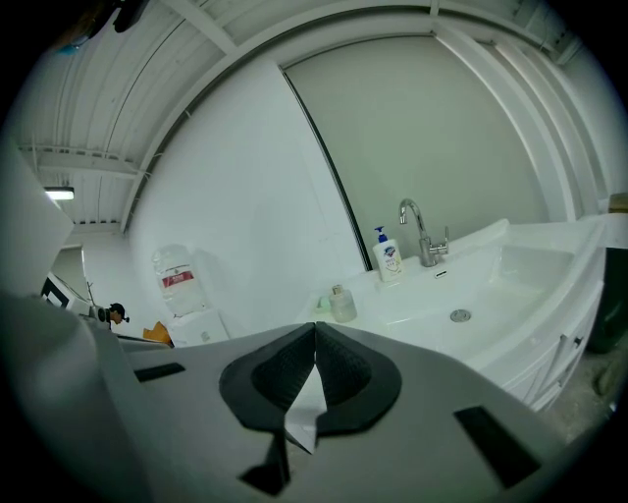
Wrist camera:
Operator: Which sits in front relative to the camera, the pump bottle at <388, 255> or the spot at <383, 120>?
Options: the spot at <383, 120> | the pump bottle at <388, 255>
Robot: the pump bottle at <388, 255>
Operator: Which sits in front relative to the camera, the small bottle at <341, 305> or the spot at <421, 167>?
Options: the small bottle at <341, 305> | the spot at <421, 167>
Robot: the small bottle at <341, 305>
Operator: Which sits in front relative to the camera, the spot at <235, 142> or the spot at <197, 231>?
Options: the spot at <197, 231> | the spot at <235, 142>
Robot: the spot at <235, 142>
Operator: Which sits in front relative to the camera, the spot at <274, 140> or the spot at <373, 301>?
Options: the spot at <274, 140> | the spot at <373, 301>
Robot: the spot at <373, 301>
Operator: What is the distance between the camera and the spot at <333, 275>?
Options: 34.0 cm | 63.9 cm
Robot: 63.9 cm
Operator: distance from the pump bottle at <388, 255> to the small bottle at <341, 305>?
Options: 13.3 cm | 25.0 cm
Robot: 25.0 cm
